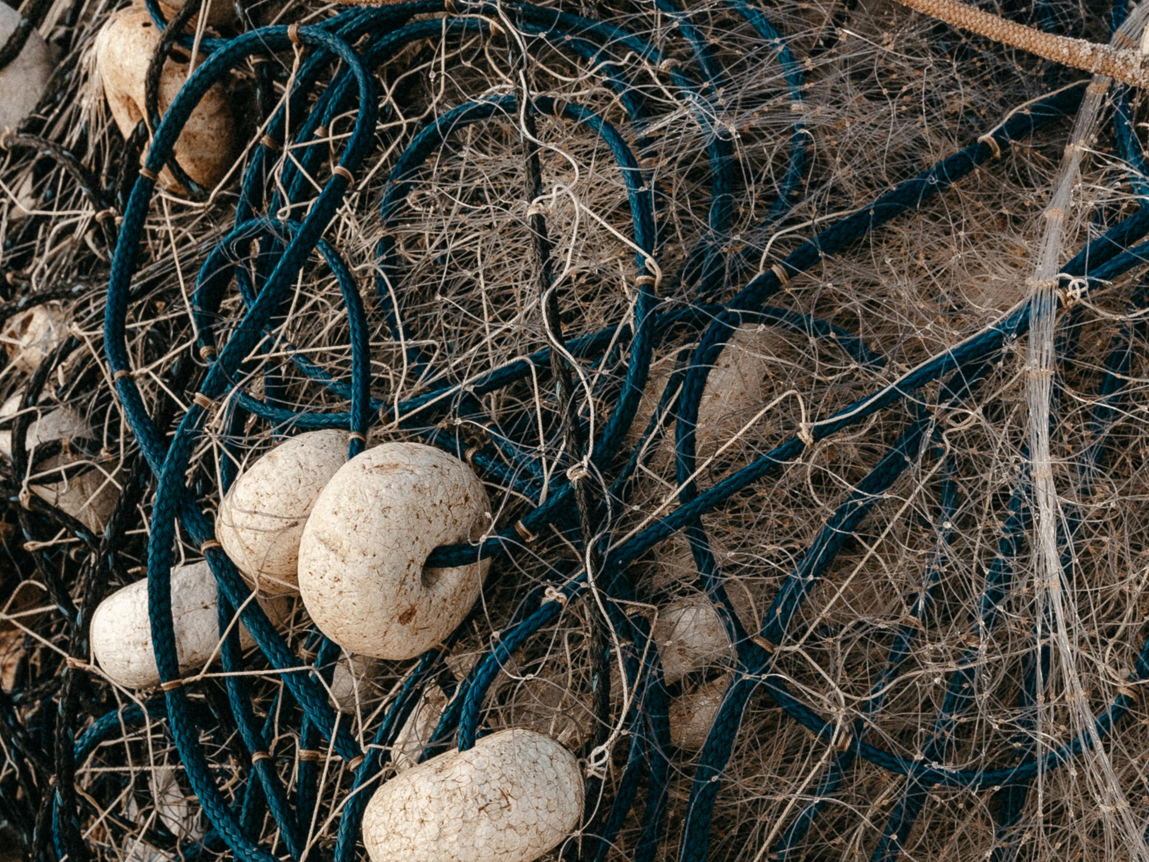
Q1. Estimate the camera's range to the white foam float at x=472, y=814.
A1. 66.3 centimetres

